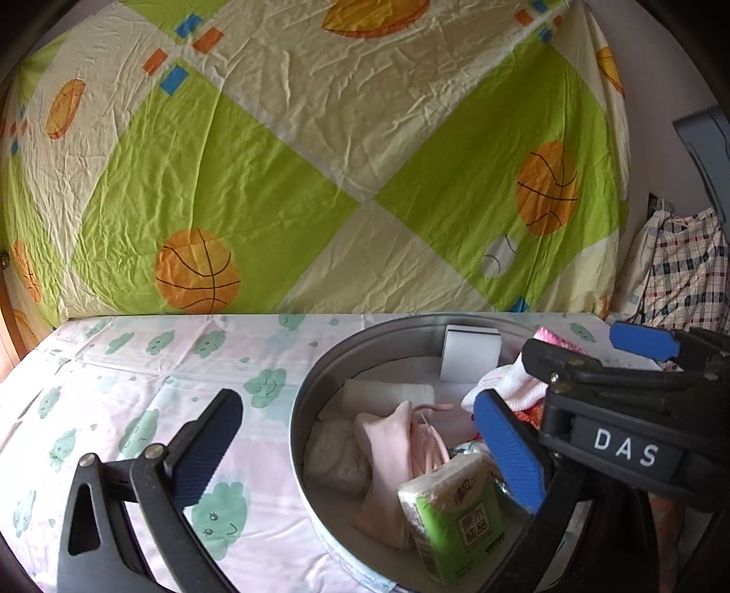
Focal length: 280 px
**Question:** Taking the surface at 437,449 as the closer one, how much farther is the surface at 554,165, in cm? Leave out the unit.
**Answer:** 15.9

**Question:** Between the surface at 375,253 and the surface at 243,208, which is further from where the shot was taken?
**Answer:** surface at 375,253

**Question:** How much distance separates the camera from the surface at 200,435, in cm? Leave out the unit.
**Answer:** 7.1

**Question:** I want to know how far the surface at 396,537 is from the camera. Measure in cm. Leave out the unit.
**Answer:** 11.8

**Question:** What's the distance to the surface at 376,543 from the camera position, in cm? Leave out the unit.
**Answer:** 12.6

